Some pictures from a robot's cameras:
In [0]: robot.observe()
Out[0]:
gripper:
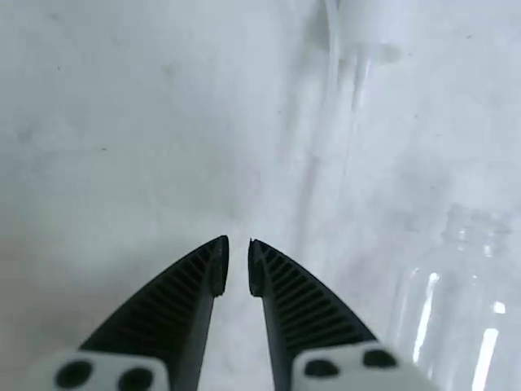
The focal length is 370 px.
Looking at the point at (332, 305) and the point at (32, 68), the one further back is the point at (32, 68).
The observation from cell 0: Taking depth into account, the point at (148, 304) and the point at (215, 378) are nine centimetres apart.
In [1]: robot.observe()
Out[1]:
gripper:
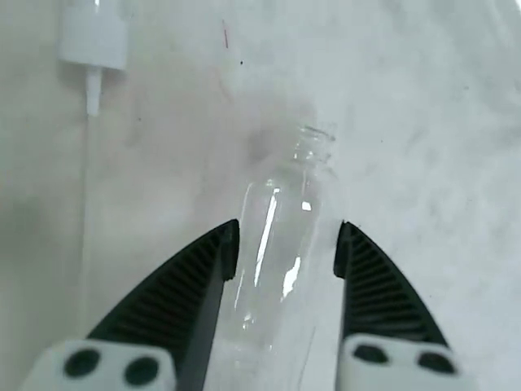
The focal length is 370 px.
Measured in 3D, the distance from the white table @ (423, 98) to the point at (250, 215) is eight centimetres.
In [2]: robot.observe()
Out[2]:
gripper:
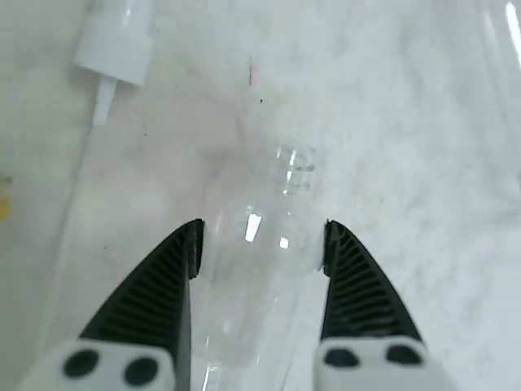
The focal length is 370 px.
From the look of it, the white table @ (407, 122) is fourteen centimetres from the camera.
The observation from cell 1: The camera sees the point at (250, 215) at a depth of sixteen centimetres.
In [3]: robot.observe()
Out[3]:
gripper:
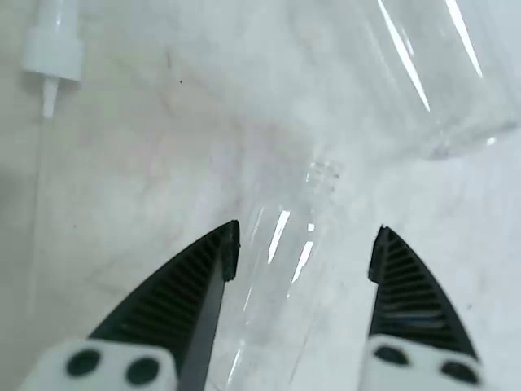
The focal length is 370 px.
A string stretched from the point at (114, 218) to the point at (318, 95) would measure eleven centimetres.
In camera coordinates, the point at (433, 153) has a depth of seventeen centimetres.
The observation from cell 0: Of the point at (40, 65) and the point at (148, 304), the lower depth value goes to the point at (148, 304).
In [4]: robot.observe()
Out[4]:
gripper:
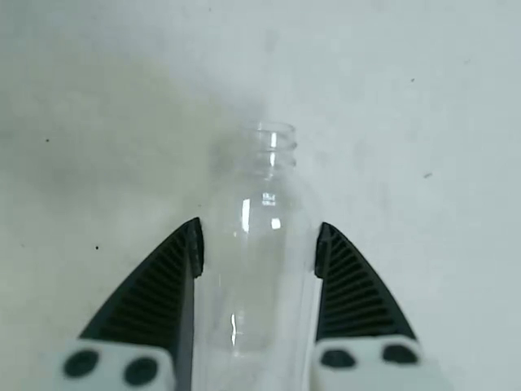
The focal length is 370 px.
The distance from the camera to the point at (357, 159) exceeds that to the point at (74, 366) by seven centimetres.
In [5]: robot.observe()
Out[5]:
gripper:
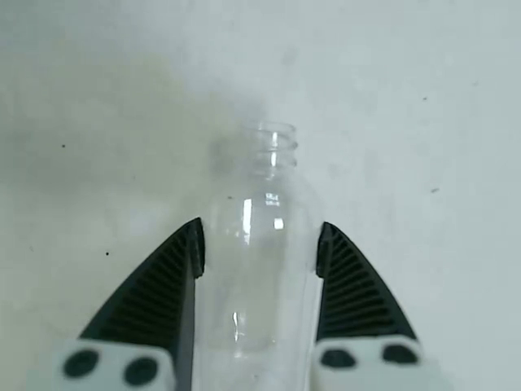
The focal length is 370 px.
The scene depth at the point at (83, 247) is fifteen centimetres.
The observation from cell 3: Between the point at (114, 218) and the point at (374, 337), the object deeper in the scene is the point at (114, 218).
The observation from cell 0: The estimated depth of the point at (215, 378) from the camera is sixteen centimetres.
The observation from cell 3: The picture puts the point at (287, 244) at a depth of eighteen centimetres.
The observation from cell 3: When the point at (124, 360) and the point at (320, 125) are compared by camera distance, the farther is the point at (320, 125).
